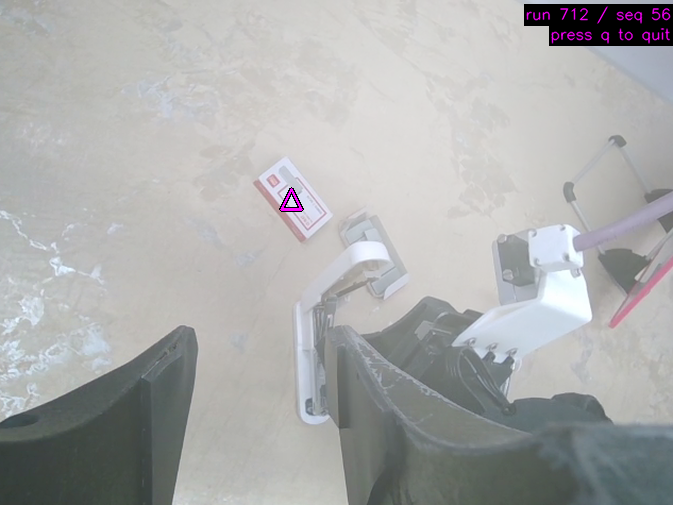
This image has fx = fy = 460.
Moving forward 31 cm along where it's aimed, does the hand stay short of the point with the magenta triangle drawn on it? No
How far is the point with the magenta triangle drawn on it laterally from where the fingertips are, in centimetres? Right 0.9 cm
